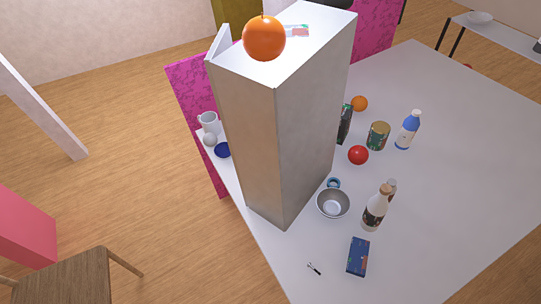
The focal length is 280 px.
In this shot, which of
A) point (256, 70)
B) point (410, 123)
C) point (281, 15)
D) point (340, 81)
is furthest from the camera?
point (410, 123)

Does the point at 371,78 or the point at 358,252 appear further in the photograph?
the point at 371,78

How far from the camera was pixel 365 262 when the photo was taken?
2.748ft

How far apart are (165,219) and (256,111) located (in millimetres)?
1663

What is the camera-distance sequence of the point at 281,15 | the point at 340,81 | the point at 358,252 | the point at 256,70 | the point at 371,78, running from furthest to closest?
the point at 371,78
the point at 358,252
the point at 340,81
the point at 281,15
the point at 256,70

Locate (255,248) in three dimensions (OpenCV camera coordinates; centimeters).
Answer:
(-9.5, 61.9, 176.9)

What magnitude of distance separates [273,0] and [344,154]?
0.640m

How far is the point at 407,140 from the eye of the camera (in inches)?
42.61

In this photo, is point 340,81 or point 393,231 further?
point 393,231

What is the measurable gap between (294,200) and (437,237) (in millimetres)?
486

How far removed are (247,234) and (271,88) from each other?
4.969 feet

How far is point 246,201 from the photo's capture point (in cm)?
98.4

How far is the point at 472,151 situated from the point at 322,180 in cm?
62.7

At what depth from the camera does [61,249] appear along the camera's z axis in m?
1.857

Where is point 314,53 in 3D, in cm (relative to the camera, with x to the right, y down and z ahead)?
(8.5, -19.0, 53.3)

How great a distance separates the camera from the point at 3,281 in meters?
1.208

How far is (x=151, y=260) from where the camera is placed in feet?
5.798

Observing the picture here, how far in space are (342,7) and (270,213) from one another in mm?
724

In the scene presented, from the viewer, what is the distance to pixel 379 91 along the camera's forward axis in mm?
1370

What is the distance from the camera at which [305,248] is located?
902mm

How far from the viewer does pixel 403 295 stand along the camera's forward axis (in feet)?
2.612

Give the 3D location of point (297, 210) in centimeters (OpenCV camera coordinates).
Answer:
(9.5, 20.3, 95.0)

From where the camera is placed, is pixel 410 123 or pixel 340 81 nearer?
pixel 340 81
